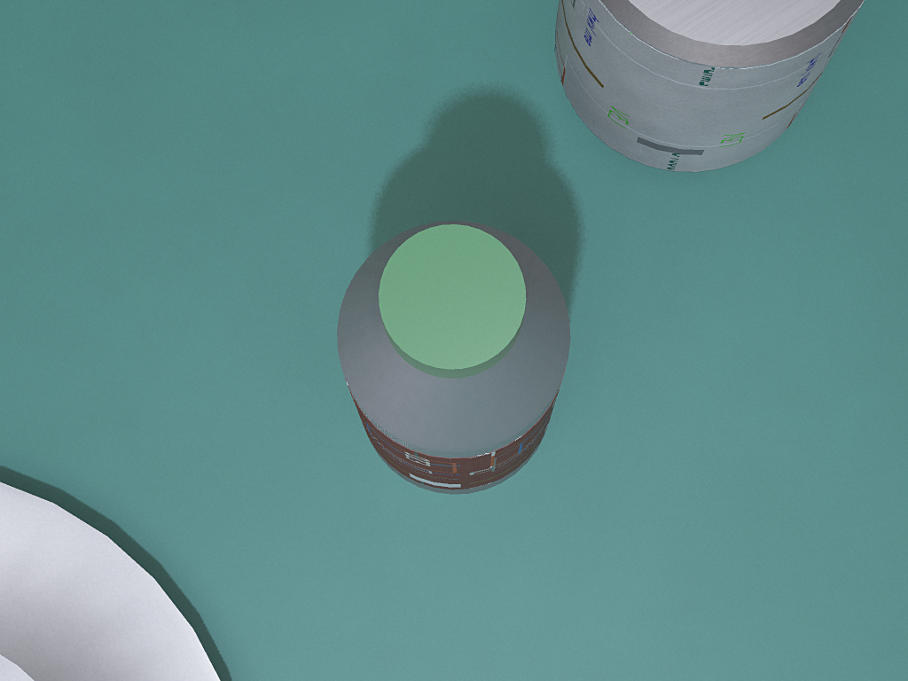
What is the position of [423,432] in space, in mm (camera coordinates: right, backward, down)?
(-7, -473, 20)

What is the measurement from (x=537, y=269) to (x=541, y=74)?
0.460 feet

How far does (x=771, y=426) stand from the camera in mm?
588

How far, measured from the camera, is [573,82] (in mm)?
579

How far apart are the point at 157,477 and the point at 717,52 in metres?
0.199

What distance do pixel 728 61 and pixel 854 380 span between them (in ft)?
0.429

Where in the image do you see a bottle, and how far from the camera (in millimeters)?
(454, 354), 434 millimeters

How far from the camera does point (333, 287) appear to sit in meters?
0.595

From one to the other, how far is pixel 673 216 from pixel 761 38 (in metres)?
0.112

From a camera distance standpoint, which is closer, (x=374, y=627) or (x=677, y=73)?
(x=677, y=73)

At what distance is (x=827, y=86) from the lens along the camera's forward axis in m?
0.604

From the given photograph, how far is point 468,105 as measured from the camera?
1.979ft

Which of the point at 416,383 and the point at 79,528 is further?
the point at 79,528

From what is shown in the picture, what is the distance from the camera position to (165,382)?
59.1cm

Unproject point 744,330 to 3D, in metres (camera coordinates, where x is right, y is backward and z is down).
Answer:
(0.080, -0.593, -0.003)

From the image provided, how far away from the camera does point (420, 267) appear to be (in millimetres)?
437

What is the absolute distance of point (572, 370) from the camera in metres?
0.591

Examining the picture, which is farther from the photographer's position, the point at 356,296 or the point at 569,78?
the point at 569,78
